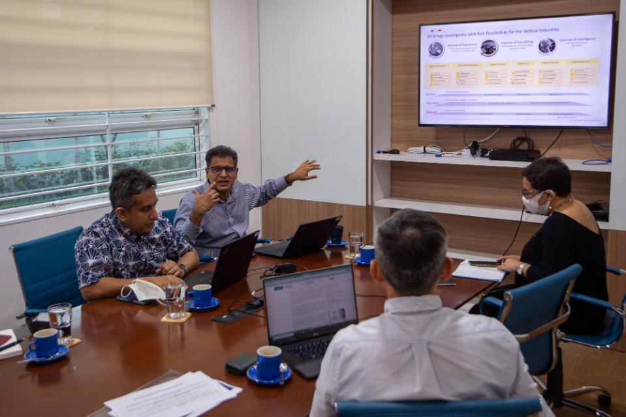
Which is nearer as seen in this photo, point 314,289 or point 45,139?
point 314,289

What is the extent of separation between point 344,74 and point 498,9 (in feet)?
4.20

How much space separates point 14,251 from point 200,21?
271 centimetres

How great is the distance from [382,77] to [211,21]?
1522 millimetres

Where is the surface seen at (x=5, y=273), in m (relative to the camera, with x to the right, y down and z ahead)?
(-1.92, 0.40, 3.60)

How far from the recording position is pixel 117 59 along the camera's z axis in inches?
163

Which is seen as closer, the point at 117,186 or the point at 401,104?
the point at 117,186

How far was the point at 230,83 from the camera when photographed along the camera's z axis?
5133 mm

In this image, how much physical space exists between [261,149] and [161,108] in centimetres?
112

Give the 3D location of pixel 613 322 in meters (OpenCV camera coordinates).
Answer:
(1.54, 0.58, 2.95)

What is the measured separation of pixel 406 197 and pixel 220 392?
3.65 metres

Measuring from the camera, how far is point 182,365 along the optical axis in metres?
1.93

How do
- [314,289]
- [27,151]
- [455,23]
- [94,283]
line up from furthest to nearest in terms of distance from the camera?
[455,23]
[27,151]
[94,283]
[314,289]

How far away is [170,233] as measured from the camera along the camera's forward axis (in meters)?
3.06

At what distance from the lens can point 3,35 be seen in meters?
3.48

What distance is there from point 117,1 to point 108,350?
2.93 metres

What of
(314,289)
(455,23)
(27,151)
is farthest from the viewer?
(455,23)

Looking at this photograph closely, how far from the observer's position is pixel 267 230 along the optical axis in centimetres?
557

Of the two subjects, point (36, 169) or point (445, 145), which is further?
point (445, 145)

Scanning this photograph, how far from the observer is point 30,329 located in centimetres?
232

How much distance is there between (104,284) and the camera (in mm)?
2619

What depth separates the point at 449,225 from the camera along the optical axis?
501cm

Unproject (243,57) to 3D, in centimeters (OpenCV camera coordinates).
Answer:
(-63, -137, 522)
